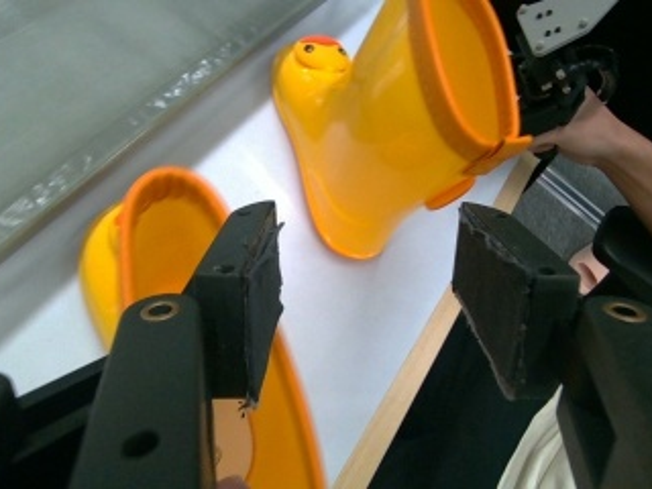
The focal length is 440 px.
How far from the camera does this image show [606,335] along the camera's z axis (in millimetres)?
67

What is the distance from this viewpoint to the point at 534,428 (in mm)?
412

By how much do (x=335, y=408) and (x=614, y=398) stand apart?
10.97 inches

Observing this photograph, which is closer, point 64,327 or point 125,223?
point 125,223

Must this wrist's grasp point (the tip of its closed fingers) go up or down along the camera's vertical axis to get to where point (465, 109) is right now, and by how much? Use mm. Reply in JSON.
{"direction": "up", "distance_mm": 68}

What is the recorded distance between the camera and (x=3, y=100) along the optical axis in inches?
12.97

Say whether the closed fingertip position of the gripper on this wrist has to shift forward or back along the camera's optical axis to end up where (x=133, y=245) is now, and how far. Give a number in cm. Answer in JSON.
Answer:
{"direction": "forward", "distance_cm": 4.3}

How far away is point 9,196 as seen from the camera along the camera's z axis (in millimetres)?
307

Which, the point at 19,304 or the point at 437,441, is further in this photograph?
the point at 437,441

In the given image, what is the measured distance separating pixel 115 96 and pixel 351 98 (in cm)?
20.1

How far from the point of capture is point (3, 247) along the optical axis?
295 millimetres

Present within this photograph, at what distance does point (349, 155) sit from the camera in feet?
0.951

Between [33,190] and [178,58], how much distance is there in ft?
0.534

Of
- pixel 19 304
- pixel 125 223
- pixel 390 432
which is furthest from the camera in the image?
pixel 390 432

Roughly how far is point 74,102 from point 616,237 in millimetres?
537

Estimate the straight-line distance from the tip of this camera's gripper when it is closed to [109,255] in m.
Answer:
0.228

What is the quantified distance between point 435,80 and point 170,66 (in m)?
0.267

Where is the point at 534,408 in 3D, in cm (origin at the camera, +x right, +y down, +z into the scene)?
(20.4, 16.0, 42.2)

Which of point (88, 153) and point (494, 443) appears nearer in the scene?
point (88, 153)

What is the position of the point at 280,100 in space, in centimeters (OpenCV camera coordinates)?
(-4.0, -12.5, 38.7)

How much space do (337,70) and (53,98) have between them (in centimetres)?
22.2

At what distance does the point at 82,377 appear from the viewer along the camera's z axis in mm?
72

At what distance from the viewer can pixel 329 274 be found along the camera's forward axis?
0.356 m

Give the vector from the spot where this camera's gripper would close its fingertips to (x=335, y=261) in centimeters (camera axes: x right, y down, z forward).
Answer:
(0.0, 1.9, 25.4)

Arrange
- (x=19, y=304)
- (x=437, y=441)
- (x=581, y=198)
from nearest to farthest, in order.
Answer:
(x=19, y=304) → (x=437, y=441) → (x=581, y=198)

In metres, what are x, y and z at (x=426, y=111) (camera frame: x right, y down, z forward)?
(0.050, -0.065, 0.215)

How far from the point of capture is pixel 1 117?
12.79 inches
